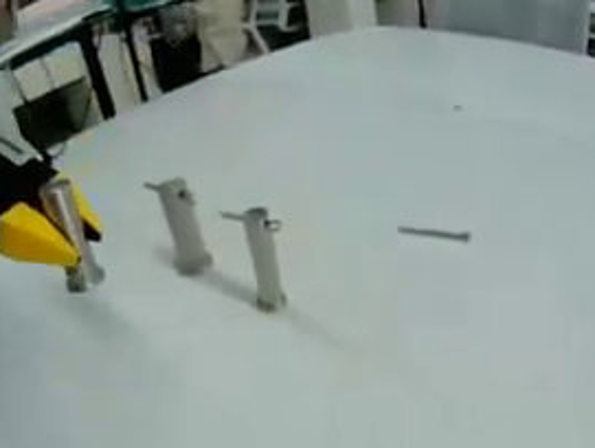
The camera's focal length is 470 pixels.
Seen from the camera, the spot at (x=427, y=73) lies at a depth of 69.6 cm.
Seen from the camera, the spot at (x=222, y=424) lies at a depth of 20.4 cm.
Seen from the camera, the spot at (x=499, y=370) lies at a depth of 21.4 cm.
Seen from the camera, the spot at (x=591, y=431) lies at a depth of 17.3 cm.
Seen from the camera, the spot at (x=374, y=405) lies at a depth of 20.7 cm.
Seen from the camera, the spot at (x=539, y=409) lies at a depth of 19.0 cm.
